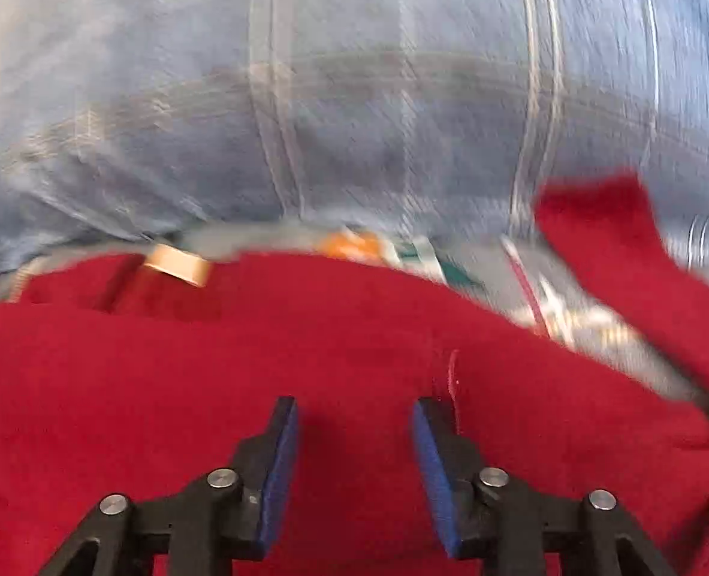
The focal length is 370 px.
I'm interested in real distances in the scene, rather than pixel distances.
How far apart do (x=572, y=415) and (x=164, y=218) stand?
0.869 ft

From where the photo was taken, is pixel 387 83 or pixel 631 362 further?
pixel 387 83

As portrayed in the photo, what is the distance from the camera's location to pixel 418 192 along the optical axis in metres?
0.205

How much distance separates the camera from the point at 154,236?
24.5cm

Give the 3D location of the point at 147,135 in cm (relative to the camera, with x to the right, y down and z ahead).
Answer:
(-13.2, -10.0, 19.7)

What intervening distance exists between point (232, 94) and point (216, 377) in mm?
156

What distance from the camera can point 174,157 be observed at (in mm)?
207

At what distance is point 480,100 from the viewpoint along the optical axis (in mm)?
170

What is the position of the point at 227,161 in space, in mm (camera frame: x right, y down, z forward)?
(-76, -78, 208)

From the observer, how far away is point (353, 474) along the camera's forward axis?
0.101 metres

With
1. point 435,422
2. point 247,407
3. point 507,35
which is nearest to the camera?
point 435,422

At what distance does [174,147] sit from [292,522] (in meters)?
0.215

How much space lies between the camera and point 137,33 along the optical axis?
0.164 m

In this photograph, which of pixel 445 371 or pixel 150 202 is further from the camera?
pixel 150 202

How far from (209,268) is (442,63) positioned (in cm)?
16.4

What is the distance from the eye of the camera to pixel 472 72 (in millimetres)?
163

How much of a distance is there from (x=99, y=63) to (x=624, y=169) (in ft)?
1.123

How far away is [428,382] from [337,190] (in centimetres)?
13.4

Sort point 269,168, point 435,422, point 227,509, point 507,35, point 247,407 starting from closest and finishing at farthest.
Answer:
point 227,509 → point 435,422 → point 247,407 → point 507,35 → point 269,168

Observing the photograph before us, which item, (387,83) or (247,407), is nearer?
(247,407)

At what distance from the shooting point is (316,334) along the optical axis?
0.456 feet

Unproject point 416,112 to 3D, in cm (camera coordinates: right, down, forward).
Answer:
(3.3, -9.3, 17.9)

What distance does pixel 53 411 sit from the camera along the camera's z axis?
11.2 cm
